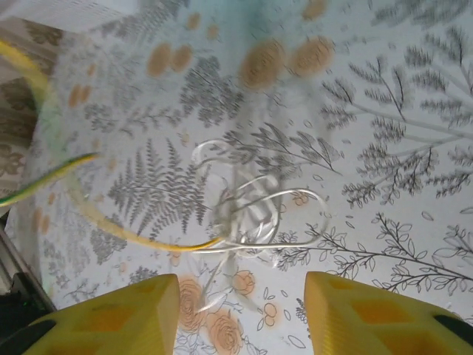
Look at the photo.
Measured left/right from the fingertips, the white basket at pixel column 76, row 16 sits 21.3 centimeters to the left.
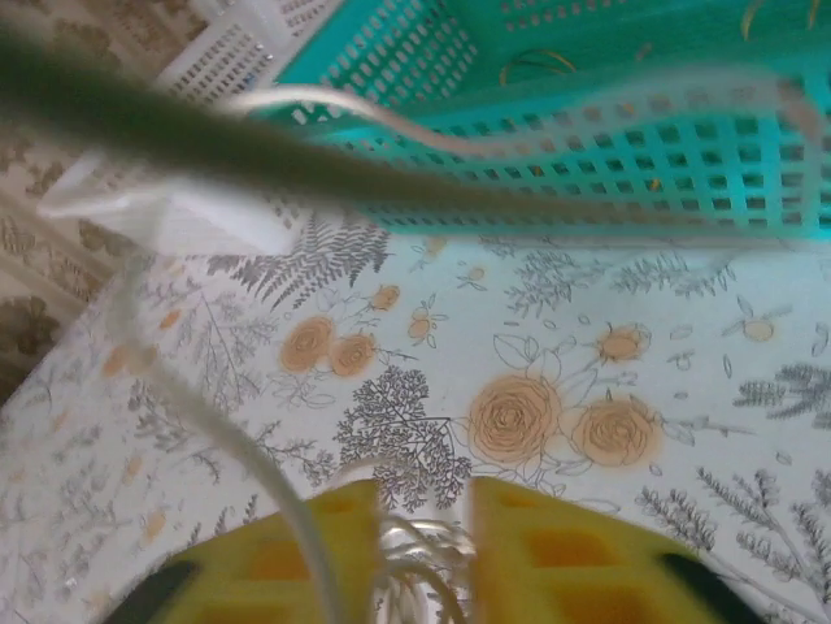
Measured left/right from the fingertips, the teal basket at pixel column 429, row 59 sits 0.9 centimeters to the right.
